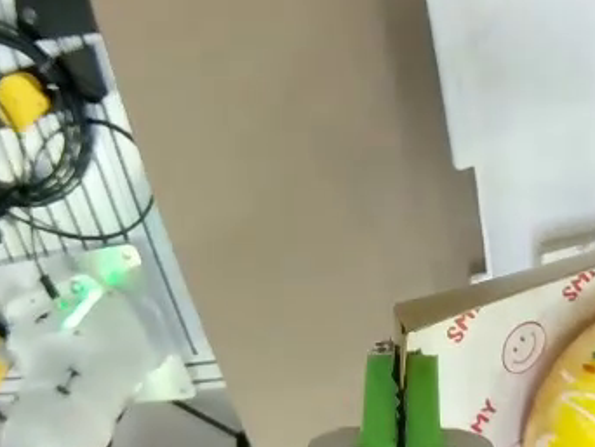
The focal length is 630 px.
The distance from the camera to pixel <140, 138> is 509 millimetres.
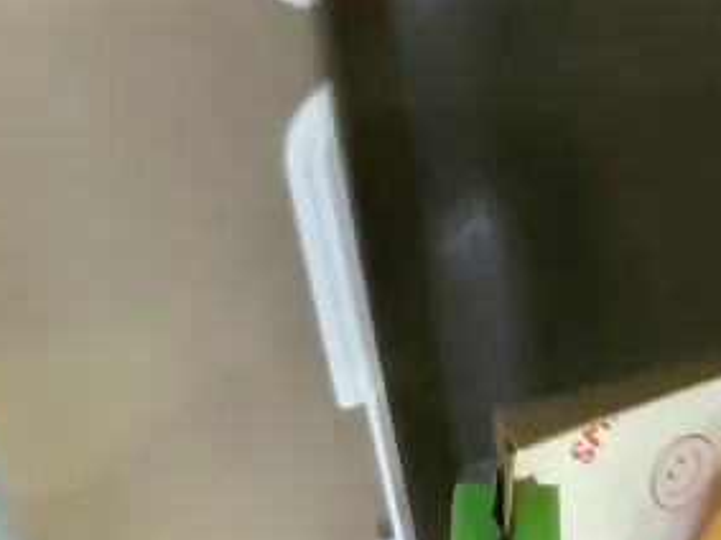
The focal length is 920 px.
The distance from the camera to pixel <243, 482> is 570 millimetres.
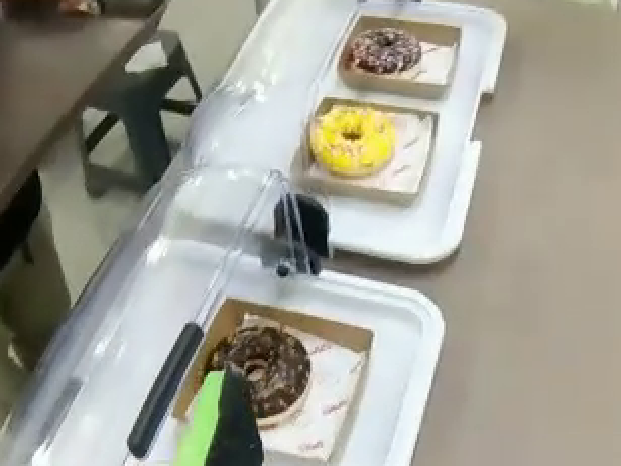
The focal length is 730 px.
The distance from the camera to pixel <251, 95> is 828 millimetres.
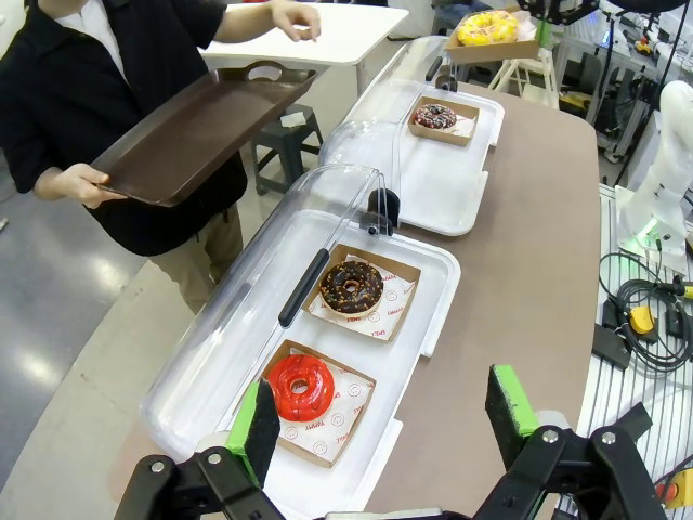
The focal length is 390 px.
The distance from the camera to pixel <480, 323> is 594 millimetres.
